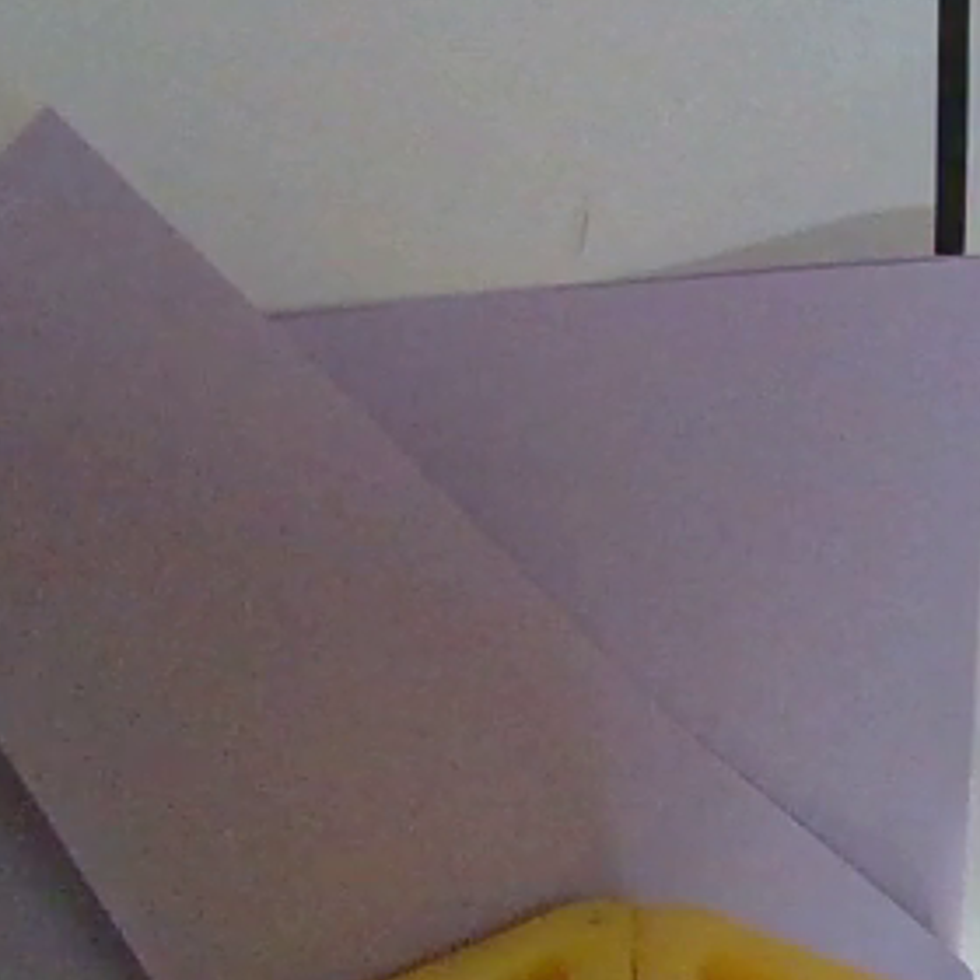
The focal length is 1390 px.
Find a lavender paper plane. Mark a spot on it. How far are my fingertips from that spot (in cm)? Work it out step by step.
Where the fingertips would meet: pixel (616, 974), depth ≈ 9.4 cm
Lavender paper plane: pixel (309, 733), depth ≈ 7.6 cm
Forward = object depth − fingertip depth = 7.6 − 9.4 = -1.8 cm
Right of the fingertips ≈ -1.7 cm
Down from the fingertips ≈ -2.0 cm
Distance = √(forward² + right² + down²) = √((-1.8)² + (-1.7)² + (-2.0)²) = 3.2 cm
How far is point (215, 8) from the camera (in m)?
0.068
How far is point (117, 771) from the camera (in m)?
0.070
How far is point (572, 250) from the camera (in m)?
0.085
